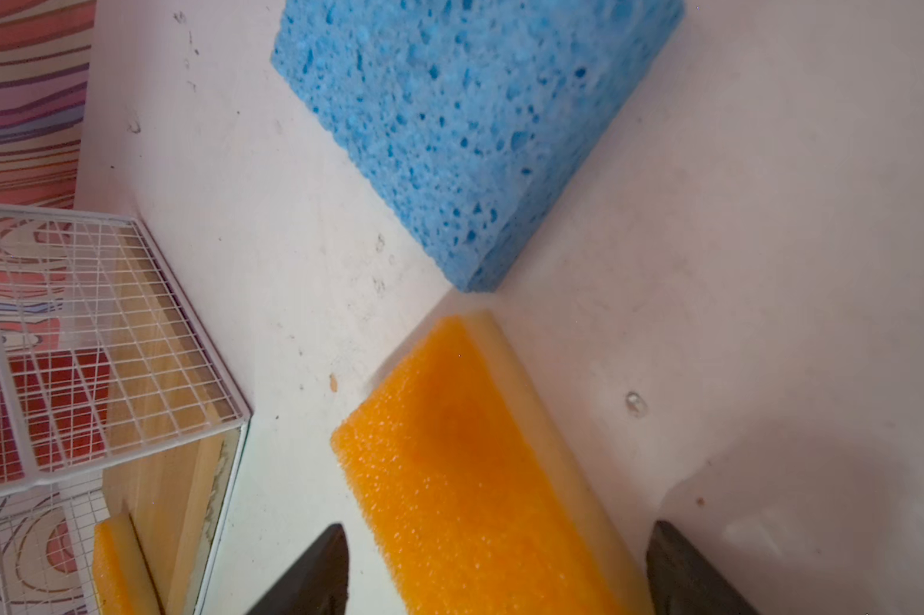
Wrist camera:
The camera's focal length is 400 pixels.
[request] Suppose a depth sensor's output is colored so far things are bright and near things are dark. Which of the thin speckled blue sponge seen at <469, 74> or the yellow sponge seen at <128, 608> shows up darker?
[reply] the thin speckled blue sponge
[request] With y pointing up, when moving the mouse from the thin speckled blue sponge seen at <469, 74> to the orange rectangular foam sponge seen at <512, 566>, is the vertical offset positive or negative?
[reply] negative
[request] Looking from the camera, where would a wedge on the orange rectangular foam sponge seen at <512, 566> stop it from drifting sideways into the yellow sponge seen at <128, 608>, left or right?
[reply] left
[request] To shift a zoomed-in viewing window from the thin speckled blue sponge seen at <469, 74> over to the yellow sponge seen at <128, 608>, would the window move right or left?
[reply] left
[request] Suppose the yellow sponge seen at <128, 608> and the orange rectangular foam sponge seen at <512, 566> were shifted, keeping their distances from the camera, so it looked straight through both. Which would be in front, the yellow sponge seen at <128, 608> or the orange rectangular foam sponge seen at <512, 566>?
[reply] the orange rectangular foam sponge
